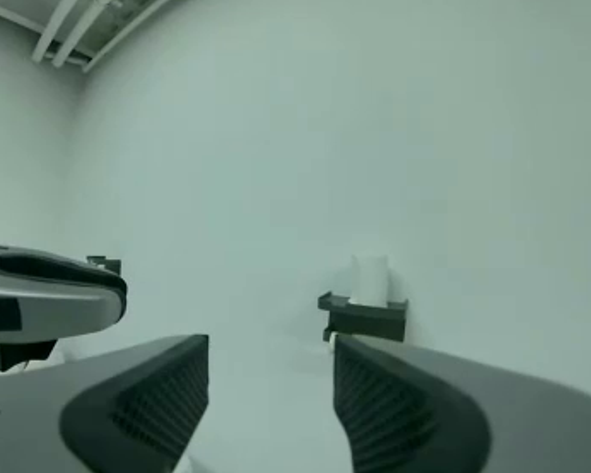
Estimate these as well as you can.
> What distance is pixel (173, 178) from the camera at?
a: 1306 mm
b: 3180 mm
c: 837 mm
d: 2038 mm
c
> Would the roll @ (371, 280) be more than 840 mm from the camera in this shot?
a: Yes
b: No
b
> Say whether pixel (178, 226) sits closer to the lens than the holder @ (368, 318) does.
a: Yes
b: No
b
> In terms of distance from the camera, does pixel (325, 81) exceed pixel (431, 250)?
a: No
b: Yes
b
